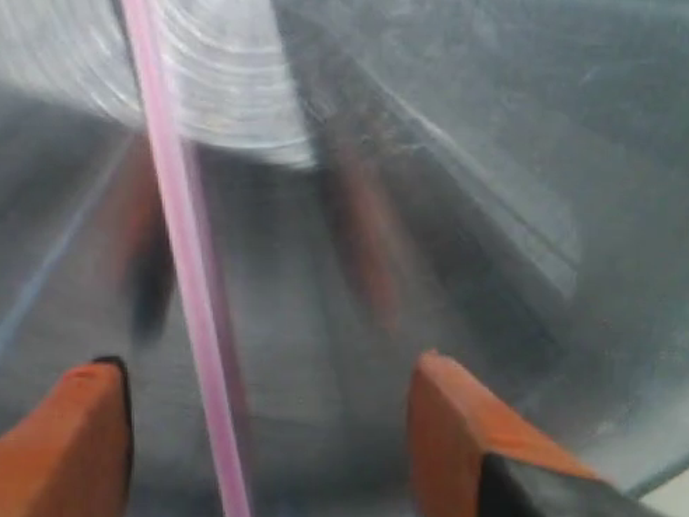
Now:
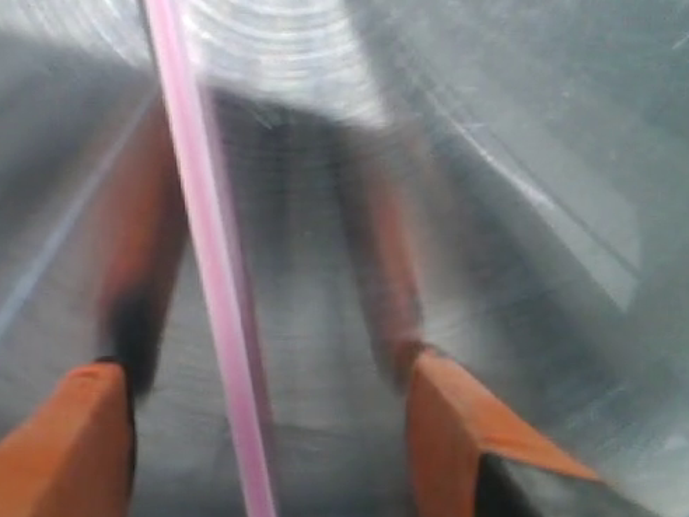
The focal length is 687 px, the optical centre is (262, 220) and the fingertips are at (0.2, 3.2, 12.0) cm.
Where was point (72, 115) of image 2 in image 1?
[67, 142]
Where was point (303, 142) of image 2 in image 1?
[270, 162]
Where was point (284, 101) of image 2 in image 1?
[252, 126]
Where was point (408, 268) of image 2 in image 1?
[374, 267]
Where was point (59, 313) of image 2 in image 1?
[60, 318]
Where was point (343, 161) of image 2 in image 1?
[307, 176]
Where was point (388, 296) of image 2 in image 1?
[358, 293]
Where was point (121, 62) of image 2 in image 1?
[111, 95]
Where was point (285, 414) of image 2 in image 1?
[263, 406]
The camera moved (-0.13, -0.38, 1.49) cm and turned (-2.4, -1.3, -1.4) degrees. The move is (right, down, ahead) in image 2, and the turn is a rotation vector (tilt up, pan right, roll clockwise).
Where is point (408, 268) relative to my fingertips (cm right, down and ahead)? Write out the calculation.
In image 1: (374, 267)
Lens distortion: small
Without the rotation = (374, 267) rotated by (2.4, 1.3, 1.4) degrees = (389, 241)
Shift in y = 241 − 268 = -27 px
Pixels from centre = 241 − 220 = 21 px
Depth = (focal length × move down − pixels from centre × move ahead) / shift = (687 × (-0.38) − 21 × 1.49) / (-27) = (-261.06 − 31.29) / (-27) = -292.35 / (-27) = 10.8 cm
Right of the camera = (x − centre x) × depth / focal length = (408 − 262) × 10.8 / 687 = 2.3 cm
Down from the camera = (y − centre y) × depth / focal length = (268 − 220) × 10.8 / 687 = 0.8 cm
Offset = (right, down, depth) − fingertips = (2.3, 0.8, 10.8) − (0.2, 3.2, 12.0) = (2.1, -2.4, -1.2) cm
If I closed now, would that point be between the fingertips? no
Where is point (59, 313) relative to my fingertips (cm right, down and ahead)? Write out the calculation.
In image 1: (60, 318)
Lens distortion: small
Without the rotation = (60, 318) rotated by (2.4, 1.3, 1.4) degrees = (76, 284)
Shift in y = 284 − 313 = -29 px
Pixels from centre = 284 − 220 = 64 px
Depth = (focal length × move down − pixels from centre × move ahead) / shift = (687 × (-0.38) − 64 × 1.49) / (-29) = (-261.06 − 95.36) / (-29) = -356.42 / (-29) = 12.3 cm
Right of the camera = (x − centre x) × depth / focal length = (59 − 262) × 12.3 / 687 = -3.6 cm
Down from the camera = (y − centre y) × depth / focal length = (313 − 220) × 12.3 / 687 = 1.7 cm
Offset = (right, down, depth) − fingertips = (-3.6, 1.7, 12.3) − (0.2, 3.2, 12.0) = (-3.8, -1.5, 0.3) cm
If I closed now, would that point be between the fingertips? maybe
